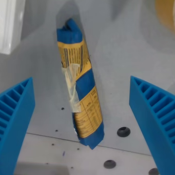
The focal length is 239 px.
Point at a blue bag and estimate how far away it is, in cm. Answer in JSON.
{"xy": [78, 84], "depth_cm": 25.7}
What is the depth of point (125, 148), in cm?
33.8
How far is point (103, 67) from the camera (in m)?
0.280
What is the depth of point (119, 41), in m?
0.266
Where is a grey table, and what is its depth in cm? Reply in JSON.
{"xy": [119, 55], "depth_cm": 27.4}
